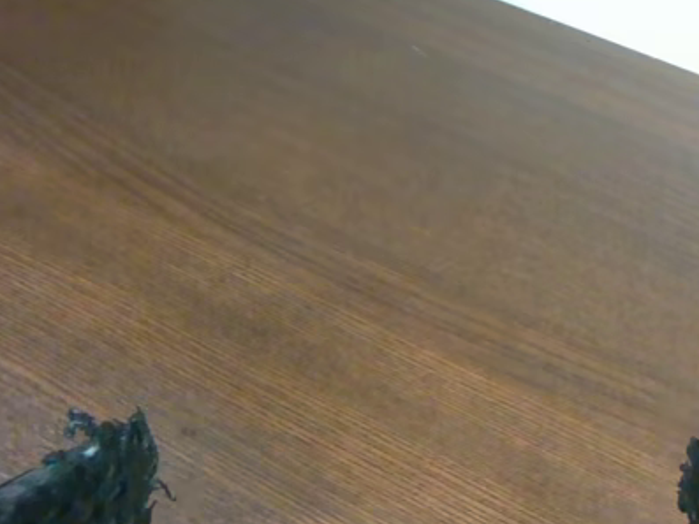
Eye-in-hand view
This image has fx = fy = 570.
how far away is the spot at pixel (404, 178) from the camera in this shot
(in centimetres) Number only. 35.1
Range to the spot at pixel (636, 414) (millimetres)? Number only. 250
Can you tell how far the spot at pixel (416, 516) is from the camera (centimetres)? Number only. 21.4
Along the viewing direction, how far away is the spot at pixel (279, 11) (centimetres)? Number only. 48.5
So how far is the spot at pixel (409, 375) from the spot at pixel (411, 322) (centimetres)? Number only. 2.9
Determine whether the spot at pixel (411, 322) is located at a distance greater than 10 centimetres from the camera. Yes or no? Yes
